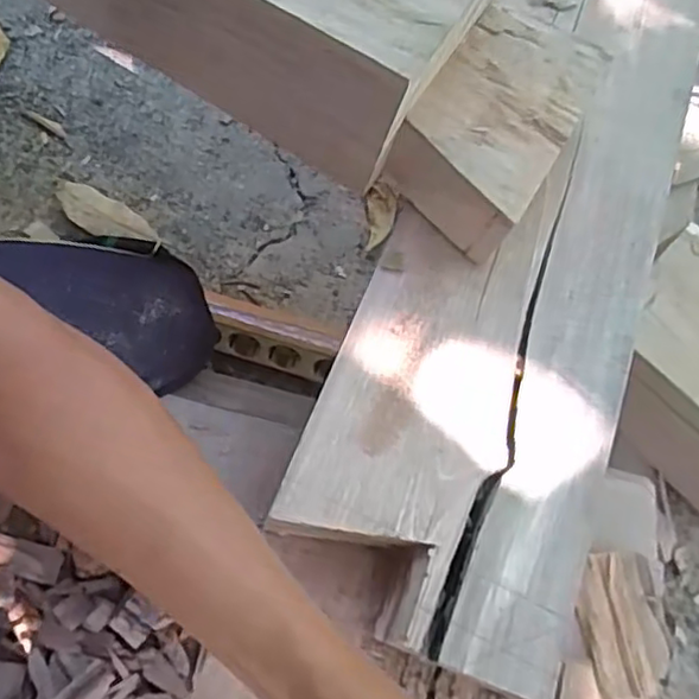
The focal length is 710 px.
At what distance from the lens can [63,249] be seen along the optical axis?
542 millimetres

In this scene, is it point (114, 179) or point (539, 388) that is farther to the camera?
point (114, 179)

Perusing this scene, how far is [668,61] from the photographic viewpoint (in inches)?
24.26

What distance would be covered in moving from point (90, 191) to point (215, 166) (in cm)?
16.3

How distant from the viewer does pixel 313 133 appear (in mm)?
476

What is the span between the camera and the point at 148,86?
2.914 ft

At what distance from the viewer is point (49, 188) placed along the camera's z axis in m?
0.81

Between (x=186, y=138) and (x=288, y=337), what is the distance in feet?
1.07

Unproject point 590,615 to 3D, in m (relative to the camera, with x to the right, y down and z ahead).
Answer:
(0.165, 0.183, 0.599)

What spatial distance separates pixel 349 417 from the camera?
468 mm

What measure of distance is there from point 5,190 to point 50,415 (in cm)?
62.6

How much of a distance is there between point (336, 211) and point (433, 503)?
513 mm

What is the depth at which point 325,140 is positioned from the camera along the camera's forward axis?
1.564 feet

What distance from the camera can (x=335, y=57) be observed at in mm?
404

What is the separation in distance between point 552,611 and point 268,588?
20.6 centimetres

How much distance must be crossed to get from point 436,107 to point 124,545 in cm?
33.5

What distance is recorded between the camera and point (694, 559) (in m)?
0.84

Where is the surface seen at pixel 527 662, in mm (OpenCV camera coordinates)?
(88, 160, 439)

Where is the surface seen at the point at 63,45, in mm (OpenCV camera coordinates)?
(-404, -429, 886)
